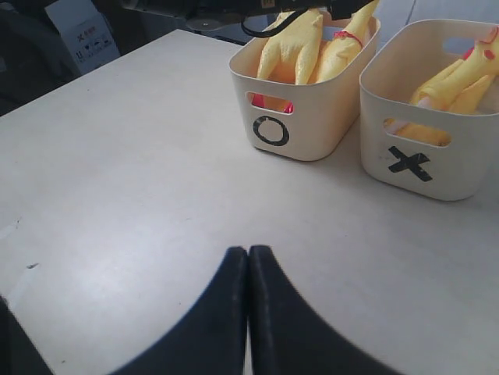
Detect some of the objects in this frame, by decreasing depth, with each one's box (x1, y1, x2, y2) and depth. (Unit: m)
1. yellow rubber chicken: [257, 9, 323, 85]; 0.615 m
2. yellow rubber chicken: [310, 0, 380, 84]; 0.596 m
3. beige plastic bin: [229, 18, 380, 161]; 0.539 m
4. yellow rubber chicken: [386, 27, 499, 146]; 0.523 m
5. beige plastic bin: [360, 20, 499, 201]; 0.460 m

